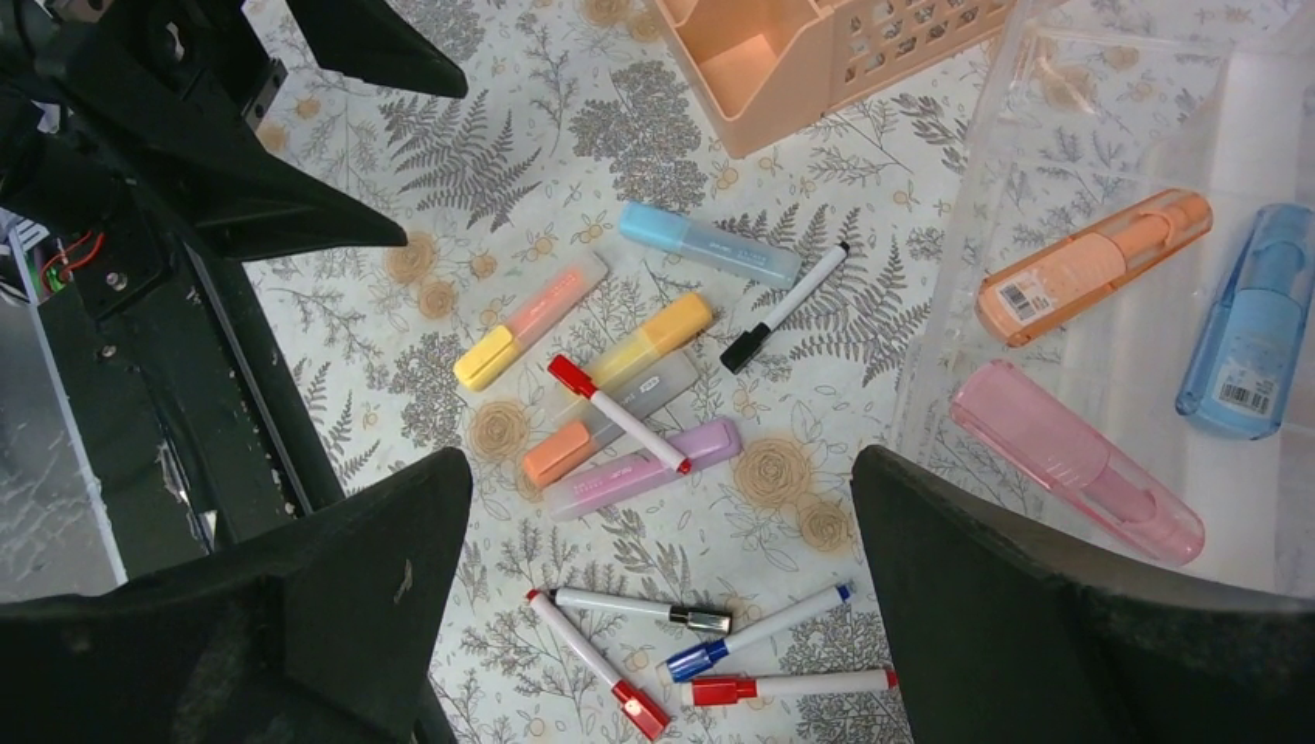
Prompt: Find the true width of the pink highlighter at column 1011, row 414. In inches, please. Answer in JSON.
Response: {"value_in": 0.9}

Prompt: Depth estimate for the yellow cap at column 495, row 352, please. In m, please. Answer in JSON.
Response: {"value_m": 0.419}

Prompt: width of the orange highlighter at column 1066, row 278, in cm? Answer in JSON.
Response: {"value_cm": 2.4}

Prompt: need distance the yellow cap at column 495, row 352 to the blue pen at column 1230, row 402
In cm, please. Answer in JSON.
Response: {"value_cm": 35.4}

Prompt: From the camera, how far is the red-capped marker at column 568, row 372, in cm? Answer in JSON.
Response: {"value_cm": 39.4}

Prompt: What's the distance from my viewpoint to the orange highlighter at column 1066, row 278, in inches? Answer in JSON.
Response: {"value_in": 9.2}

